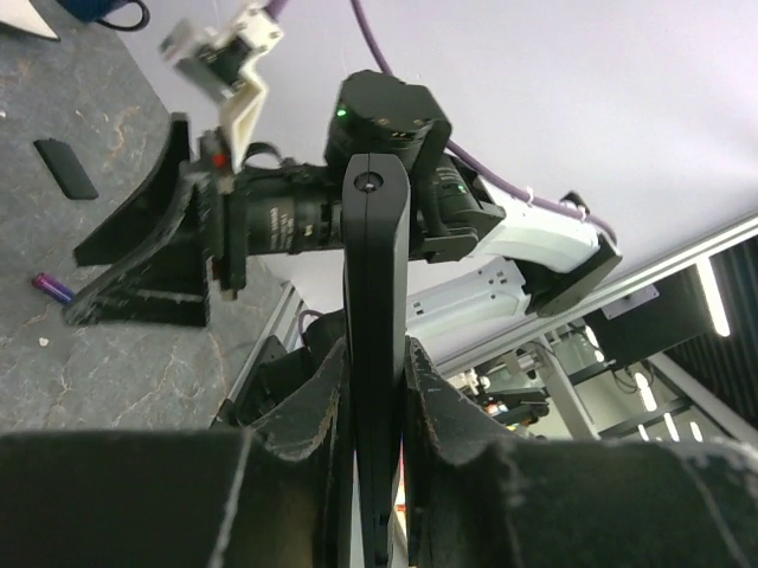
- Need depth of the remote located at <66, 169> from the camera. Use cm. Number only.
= 41.8
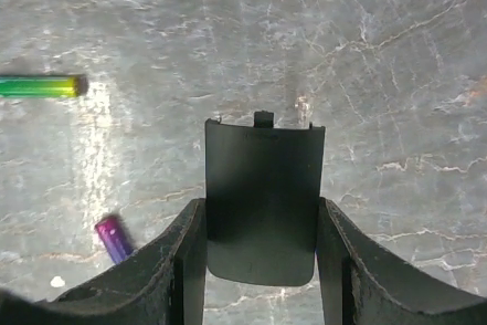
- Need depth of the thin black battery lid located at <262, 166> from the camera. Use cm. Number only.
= 13.5
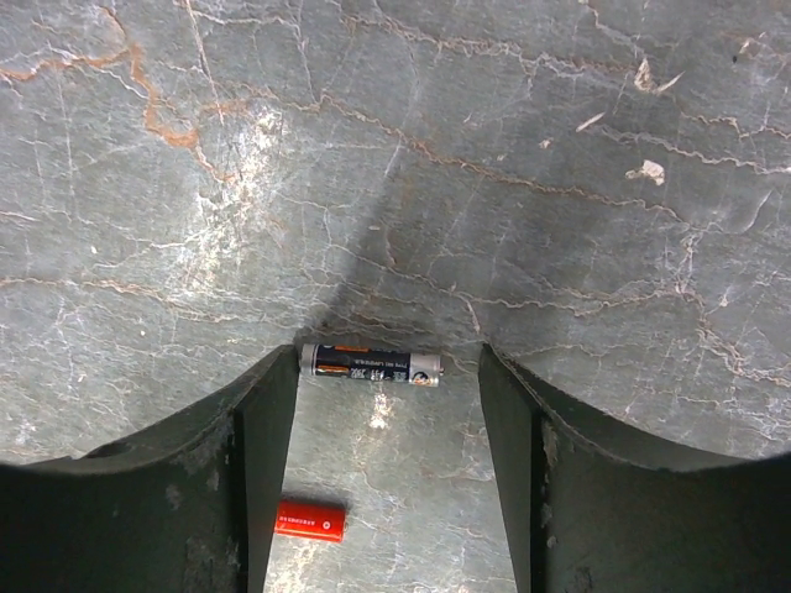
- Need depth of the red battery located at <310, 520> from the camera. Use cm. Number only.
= 16.2
